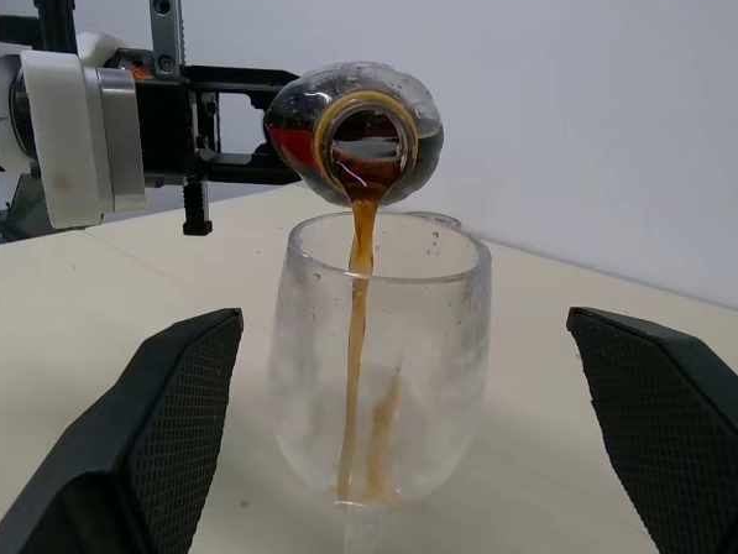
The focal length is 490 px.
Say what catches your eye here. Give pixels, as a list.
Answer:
- drink (359, 289)

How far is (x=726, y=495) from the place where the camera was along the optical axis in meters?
0.061

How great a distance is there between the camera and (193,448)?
0.074m

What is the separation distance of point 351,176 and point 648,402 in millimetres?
101

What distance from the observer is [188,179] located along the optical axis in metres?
0.188

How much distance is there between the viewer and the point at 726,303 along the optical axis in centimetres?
52.1

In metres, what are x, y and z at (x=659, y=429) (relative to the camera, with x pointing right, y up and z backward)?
(0.044, -0.023, -0.073)

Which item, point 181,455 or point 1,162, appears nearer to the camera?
point 181,455

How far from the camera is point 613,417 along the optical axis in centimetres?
8.6

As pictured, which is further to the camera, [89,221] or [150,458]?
[89,221]

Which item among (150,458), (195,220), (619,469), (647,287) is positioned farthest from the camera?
(647,287)

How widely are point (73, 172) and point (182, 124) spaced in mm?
45

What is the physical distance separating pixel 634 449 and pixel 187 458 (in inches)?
2.82

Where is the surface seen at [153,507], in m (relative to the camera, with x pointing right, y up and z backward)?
(-0.028, -0.030, -0.062)

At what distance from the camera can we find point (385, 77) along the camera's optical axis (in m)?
0.145

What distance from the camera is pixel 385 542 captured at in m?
0.225

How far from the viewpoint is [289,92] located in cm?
15.5

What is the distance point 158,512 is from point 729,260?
604 millimetres
